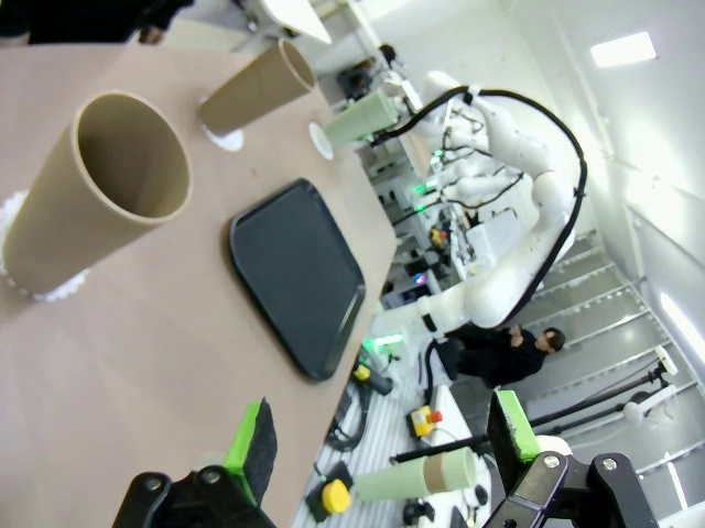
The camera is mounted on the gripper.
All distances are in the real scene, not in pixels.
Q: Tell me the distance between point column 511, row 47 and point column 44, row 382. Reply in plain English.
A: Roughly 208.5in.
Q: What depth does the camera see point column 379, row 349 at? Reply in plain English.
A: 42.8in, roughly.
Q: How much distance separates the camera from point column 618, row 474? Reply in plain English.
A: I'd estimate 3.0in.
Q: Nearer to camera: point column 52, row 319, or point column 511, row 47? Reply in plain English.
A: Point column 52, row 319.
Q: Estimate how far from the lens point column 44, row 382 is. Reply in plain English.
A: About 9.0in.
